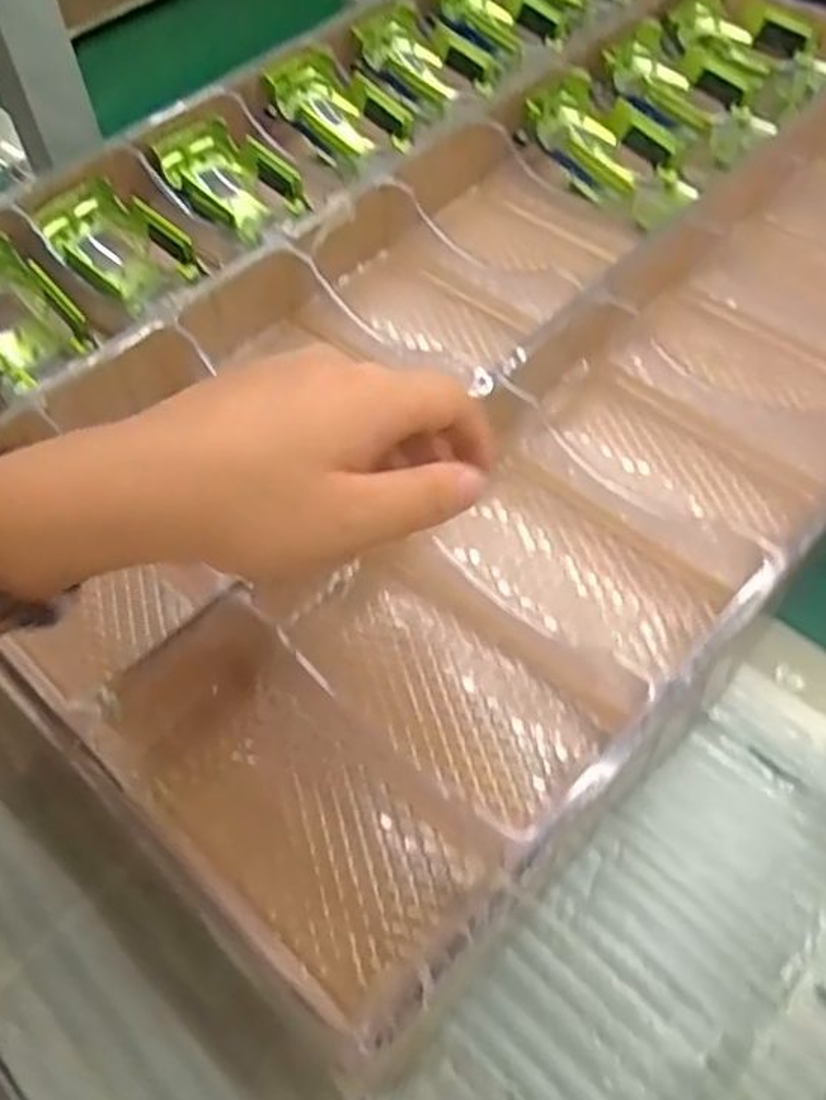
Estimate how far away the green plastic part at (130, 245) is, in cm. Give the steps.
Edges: (55, 196), (180, 289)
Physical span ≈ 9.2 cm
Span in the image = √((180 - 55)² + (289 - 196)²) = 156 px
Focal length ≈ 850 px
Depth = focal length × physical span / span in the image = 850 × 9.2 / 156 = 50.1 cm
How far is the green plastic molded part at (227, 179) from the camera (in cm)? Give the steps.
Edges: (161, 137), (290, 218)
Physical span ≈ 9.5 cm
Span in the image = √((290 - 161)² + (218 - 137)²) = 152 px
Depth = focal length × physical span / span in the image = 850 × 9.5 / 152 = 53.1 cm
